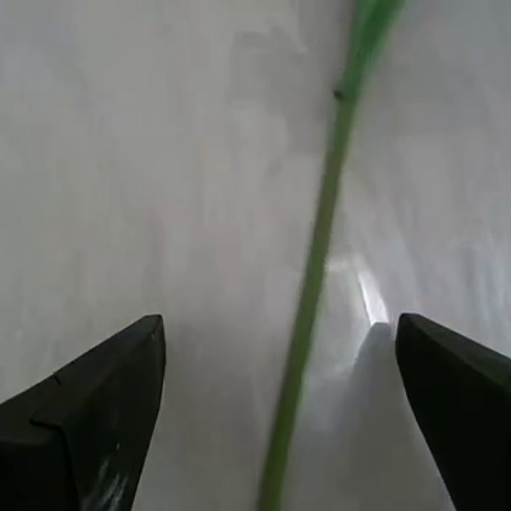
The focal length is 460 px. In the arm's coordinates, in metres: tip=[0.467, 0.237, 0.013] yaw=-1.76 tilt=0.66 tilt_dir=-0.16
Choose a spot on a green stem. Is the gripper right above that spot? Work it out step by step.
Green stem: pixel (318, 284)
Spot straight below the gripper: (280, 341)
Gap right in the picture ≈ 0.010 m
Gap up in the picture ≈ 0.015 m
Picture right, in the arm's axes = (cos(yaw), sin(yaw)) = (cos(-1.76), sin(-1.76)) = (-0.188, -0.982)
Picture up, in the arm's axes = (-sin(yaw), cos(yaw)) = (0.982, -0.188)
Move = gap right × picture right + gap up × picture up = 0.010 × (-0.188, -0.982) + 0.015 × (0.982, -0.188) = (0.013, -0.013) m
New position = tip + move = (0.467, 0.237) + (0.013, -0.013) = (0.480, 0.224) m
Length of the move = √(0.013² + (-0.013)²) = 0.018 m
Lined up (within 0.02 m)? 0.018 < 0.02, so yes
